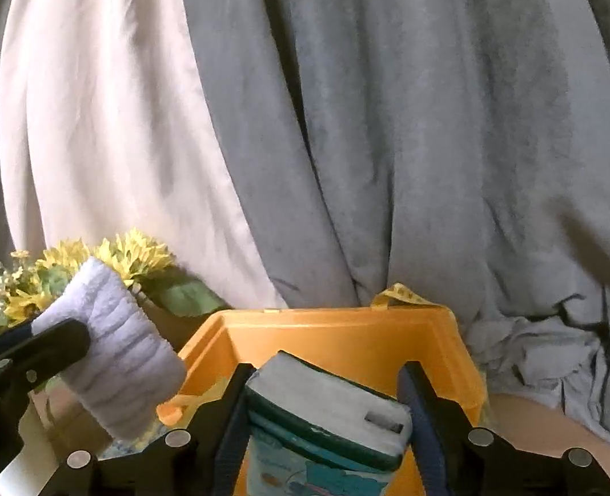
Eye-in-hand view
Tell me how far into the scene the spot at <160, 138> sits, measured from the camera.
Roughly 18.1 inches

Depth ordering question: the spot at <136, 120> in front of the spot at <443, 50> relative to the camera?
Nope

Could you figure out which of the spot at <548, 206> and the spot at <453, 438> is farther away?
The spot at <548, 206>

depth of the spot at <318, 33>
Roughly 13.9 inches

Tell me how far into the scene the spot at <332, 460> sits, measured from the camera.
Roughly 3.6 inches

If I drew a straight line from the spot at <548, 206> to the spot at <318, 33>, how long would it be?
Roughly 12.9 inches

